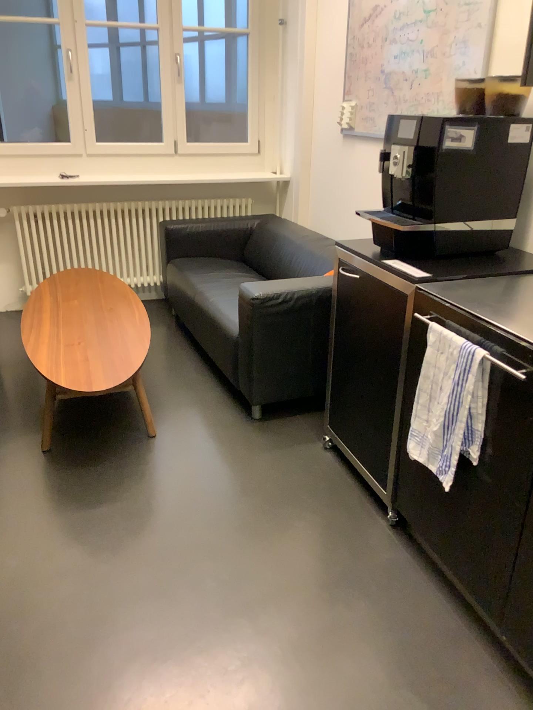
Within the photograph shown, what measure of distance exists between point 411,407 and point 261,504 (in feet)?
2.47

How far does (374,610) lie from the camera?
1.73 m

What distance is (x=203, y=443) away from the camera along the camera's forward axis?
2.56m

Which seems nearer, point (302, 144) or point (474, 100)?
point (474, 100)

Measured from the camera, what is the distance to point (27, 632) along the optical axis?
1635mm

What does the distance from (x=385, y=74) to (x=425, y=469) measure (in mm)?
1992

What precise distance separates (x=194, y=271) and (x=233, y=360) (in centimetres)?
114

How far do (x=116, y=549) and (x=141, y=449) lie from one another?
0.61 meters

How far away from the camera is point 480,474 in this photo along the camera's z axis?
1542 mm

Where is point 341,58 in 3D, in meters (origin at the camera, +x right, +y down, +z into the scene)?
(0.42, -1.61, 3.25)

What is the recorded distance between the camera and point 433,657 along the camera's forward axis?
62.4 inches

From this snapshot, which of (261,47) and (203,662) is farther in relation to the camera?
(261,47)

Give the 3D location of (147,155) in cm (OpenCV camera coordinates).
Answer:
(-85, -138, 420)

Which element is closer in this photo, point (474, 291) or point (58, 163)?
point (474, 291)

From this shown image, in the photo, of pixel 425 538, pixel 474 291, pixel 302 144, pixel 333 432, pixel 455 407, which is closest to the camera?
pixel 455 407

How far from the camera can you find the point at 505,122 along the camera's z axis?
1885mm

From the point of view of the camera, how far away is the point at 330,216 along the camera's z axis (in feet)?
11.9

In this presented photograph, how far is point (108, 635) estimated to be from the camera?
163 centimetres

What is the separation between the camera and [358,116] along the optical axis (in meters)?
3.11

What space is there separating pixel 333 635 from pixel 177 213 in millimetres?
3236

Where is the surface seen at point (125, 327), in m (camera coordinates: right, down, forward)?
(-0.66, -0.09, 2.73)

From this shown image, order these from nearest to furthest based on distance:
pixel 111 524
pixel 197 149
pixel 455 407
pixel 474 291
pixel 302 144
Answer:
1. pixel 455 407
2. pixel 474 291
3. pixel 111 524
4. pixel 302 144
5. pixel 197 149

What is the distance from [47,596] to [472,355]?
1408 mm
